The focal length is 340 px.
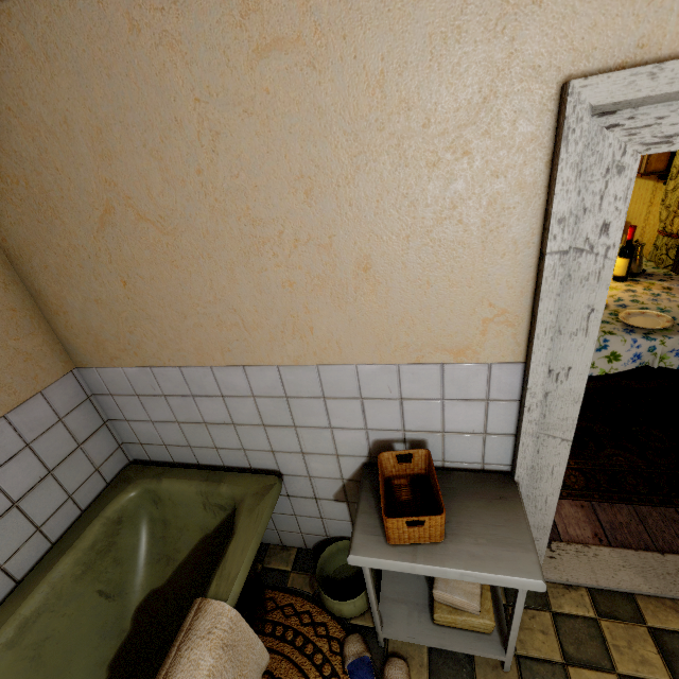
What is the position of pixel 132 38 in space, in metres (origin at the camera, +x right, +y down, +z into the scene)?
(-0.61, -0.89, 1.00)

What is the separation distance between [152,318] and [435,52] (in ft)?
4.69

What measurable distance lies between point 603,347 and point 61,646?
3.49 meters

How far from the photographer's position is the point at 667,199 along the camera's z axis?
9.93ft

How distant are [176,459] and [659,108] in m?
2.51

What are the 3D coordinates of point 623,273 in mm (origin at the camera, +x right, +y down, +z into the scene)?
(2478, -579, 2965)

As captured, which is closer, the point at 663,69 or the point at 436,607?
the point at 663,69

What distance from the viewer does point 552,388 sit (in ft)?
4.23

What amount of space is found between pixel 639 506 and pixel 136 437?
3162 millimetres

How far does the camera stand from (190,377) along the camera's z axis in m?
1.67

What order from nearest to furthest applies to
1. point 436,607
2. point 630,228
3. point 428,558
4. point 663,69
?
point 663,69 → point 428,558 → point 436,607 → point 630,228

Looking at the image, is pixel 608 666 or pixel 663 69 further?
pixel 608 666

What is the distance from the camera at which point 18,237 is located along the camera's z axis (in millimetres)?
1457

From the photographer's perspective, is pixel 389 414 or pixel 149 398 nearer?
pixel 389 414

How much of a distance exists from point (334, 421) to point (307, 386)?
0.75 feet

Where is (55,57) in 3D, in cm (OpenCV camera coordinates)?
(-90, -89, 107)

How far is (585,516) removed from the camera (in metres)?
2.17

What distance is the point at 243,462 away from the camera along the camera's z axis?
193 cm

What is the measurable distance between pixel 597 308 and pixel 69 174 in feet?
6.31

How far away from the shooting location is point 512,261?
1.10 meters

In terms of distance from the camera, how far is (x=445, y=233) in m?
1.10

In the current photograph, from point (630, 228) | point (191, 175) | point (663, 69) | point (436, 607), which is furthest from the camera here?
point (630, 228)

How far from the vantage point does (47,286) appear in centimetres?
157
